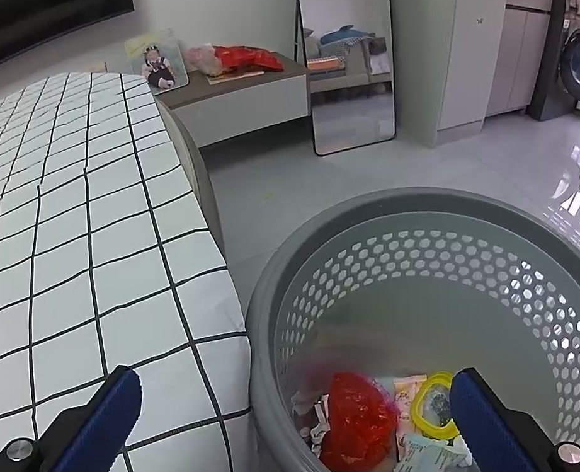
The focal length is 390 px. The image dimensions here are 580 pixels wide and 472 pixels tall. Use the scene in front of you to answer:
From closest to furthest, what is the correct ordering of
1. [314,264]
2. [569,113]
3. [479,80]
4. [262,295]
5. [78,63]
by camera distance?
[262,295], [314,264], [78,63], [479,80], [569,113]

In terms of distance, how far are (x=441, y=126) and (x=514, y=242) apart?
1463mm

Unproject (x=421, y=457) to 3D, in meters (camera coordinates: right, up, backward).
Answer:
(0.126, -0.210, -0.310)

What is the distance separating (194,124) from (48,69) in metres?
0.614

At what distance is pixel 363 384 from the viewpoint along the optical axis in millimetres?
337

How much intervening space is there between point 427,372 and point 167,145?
1.195ft

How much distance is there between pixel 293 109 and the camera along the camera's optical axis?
1.444 m

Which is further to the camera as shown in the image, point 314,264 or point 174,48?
point 174,48

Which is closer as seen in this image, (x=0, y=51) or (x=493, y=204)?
(x=493, y=204)

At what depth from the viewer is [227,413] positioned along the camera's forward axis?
15.5 cm

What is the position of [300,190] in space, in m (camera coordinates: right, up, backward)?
(0.040, 0.170, -1.437)

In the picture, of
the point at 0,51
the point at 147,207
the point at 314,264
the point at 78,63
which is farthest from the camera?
the point at 78,63

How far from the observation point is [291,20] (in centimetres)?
141.4

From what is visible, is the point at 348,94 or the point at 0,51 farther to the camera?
the point at 348,94

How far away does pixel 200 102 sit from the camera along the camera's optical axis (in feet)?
4.136

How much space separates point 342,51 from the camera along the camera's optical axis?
1.424 metres

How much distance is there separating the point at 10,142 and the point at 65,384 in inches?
14.67

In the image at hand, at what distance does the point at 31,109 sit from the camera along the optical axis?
0.451 metres

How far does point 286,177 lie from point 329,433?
1268 mm

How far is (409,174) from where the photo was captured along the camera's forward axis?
1.495m

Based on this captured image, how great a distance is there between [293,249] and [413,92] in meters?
1.571

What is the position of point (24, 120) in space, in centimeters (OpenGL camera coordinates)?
(-36.4, 16.4, -42.2)

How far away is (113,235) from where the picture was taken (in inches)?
9.22
